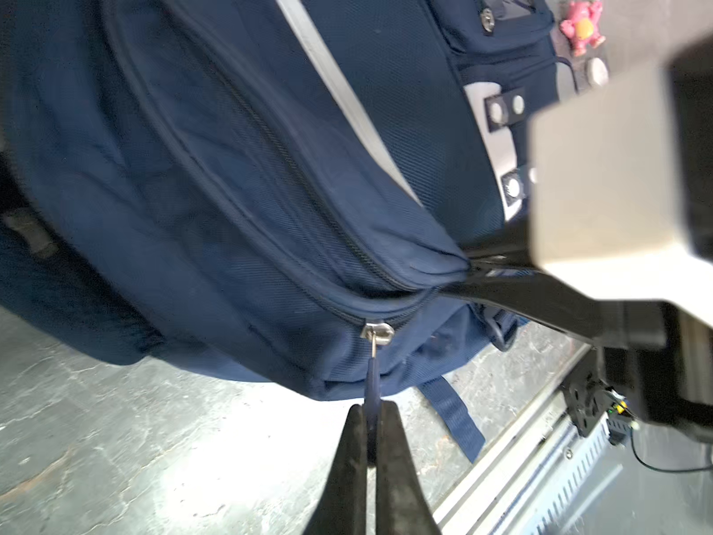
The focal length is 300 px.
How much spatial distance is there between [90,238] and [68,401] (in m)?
0.099

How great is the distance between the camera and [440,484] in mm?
270

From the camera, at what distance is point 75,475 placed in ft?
0.556

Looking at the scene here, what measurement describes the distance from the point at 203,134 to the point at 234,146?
0.011m

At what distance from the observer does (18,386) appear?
162 mm

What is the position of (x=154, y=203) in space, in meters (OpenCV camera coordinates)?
(-0.083, -0.025, 0.127)

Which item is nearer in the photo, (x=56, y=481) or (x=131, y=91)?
(x=131, y=91)

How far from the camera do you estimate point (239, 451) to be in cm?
20.2

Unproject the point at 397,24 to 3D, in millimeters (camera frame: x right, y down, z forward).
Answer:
(26, -142, 180)

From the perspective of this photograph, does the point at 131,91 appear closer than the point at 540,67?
Yes

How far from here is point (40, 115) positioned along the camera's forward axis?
11.5 cm

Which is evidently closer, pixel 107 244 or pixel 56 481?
pixel 107 244

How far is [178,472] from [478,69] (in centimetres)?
31.3

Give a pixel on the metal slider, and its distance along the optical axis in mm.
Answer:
(376, 333), 131 mm

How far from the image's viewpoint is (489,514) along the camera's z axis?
29.3 cm

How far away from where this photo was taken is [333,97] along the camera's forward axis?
144mm

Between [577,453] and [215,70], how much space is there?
494mm

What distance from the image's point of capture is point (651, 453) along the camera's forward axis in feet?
1.440
